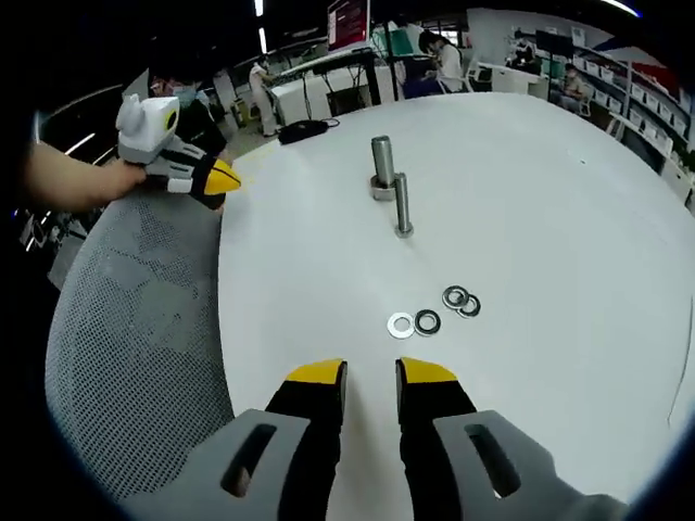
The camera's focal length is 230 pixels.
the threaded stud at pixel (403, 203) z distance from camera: 6.8 inches
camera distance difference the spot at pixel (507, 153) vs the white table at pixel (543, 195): 2.7 inches
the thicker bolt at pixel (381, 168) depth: 8.4 inches
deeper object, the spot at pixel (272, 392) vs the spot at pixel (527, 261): the spot at pixel (527, 261)
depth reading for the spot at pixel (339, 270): 7.4 inches
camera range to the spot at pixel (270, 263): 8.3 inches
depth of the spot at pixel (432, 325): 5.7 inches
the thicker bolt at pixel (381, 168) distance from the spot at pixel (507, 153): 8.8 inches
